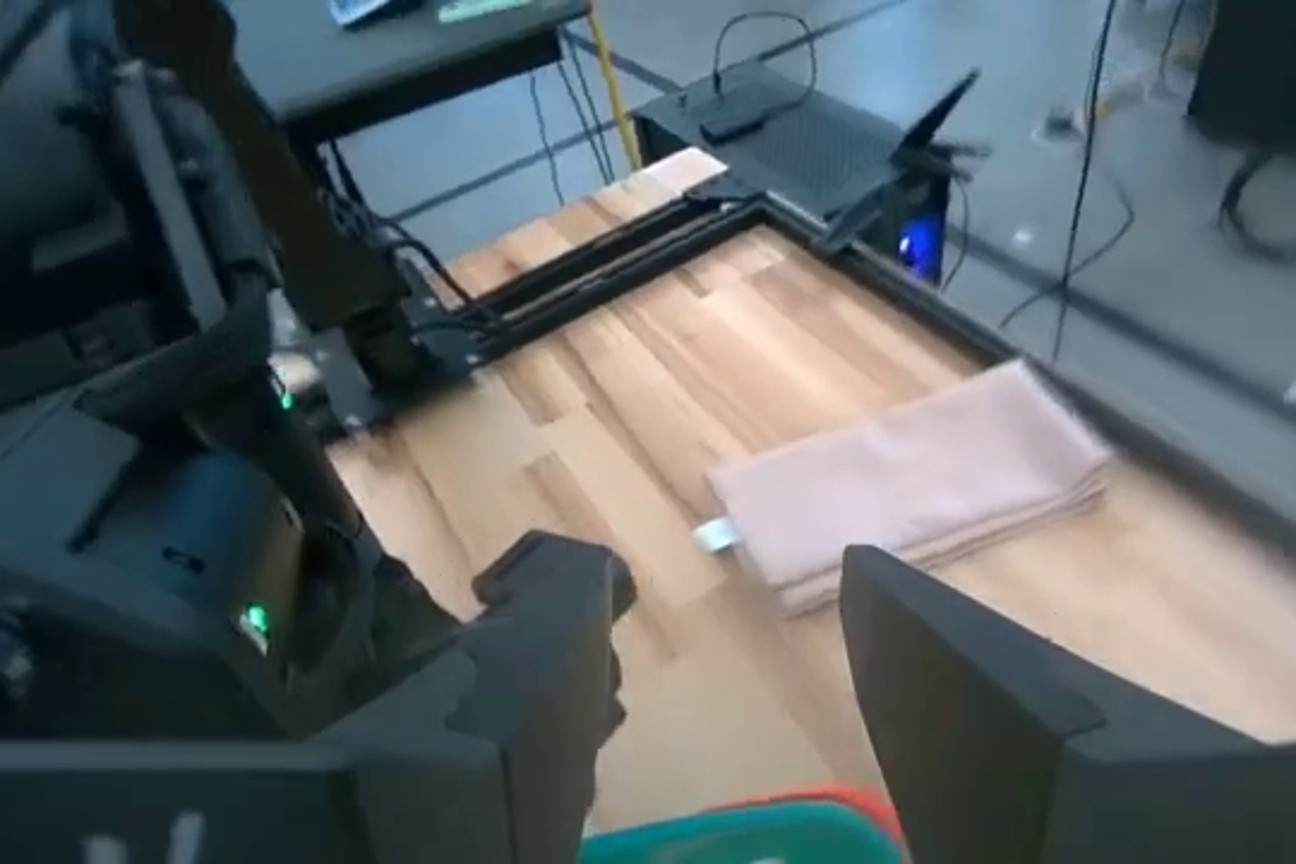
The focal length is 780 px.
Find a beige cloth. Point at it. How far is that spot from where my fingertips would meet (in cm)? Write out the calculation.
Where the fingertips would meet: pixel (739, 569), depth ~ 10.9 cm
Beige cloth: pixel (975, 459), depth ~ 50.6 cm
Forward = object depth - fingertip depth = 50.6 - 10.9 = 39.7 cm
Right of the fingertips ~ 19.3 cm
Down from the fingertips ~ -0.4 cm
Total distance = sqrt(forward**2 + right**2 + down**2) = sqrt(39.7**2 + 19.3**2 + (-0.4)**2) = 44.1 cm
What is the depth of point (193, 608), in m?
0.112
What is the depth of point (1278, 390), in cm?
155.0
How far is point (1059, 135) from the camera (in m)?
2.307
